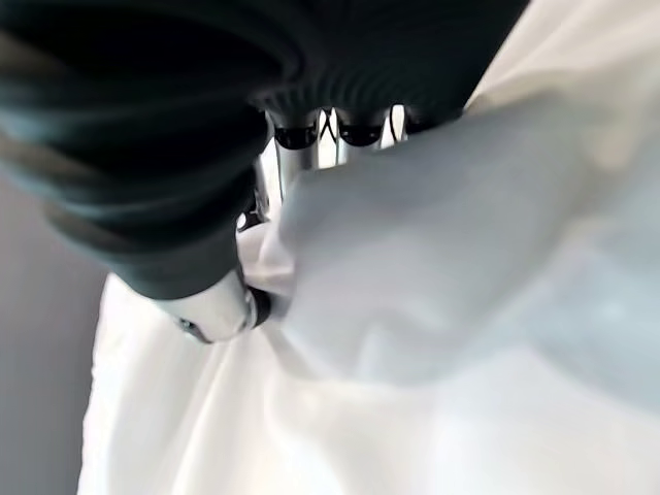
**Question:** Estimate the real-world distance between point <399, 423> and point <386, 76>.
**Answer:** Approximately 9.7 centimeters

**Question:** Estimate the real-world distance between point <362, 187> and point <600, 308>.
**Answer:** Approximately 7.1 centimeters

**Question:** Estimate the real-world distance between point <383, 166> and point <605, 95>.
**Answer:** Approximately 8.8 centimeters

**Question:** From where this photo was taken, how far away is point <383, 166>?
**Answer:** Approximately 9.4 centimeters

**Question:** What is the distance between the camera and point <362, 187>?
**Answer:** Approximately 9.6 centimeters

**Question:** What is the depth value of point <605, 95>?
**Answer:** Approximately 11.2 centimeters

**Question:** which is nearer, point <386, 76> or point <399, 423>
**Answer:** Point <386, 76>

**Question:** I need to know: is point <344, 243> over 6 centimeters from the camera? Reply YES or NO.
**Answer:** YES

